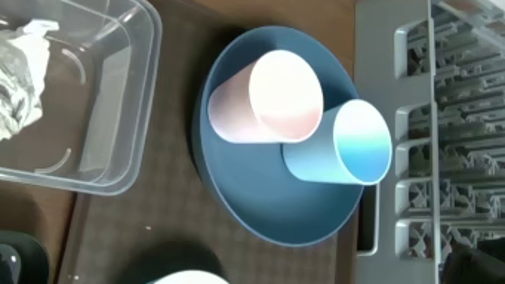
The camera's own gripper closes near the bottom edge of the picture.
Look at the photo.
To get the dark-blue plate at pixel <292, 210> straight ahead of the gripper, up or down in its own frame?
Down.

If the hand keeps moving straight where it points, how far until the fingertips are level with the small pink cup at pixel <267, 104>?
Approximately 27.6 centimetres.

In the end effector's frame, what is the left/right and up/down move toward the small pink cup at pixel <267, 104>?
3.4 centimetres to the right / 9.6 centimetres down.

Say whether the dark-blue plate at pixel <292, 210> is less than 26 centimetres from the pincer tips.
Nope.

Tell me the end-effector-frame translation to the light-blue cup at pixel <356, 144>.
12.5 centimetres to the right / 16.4 centimetres down / 32.8 centimetres forward.

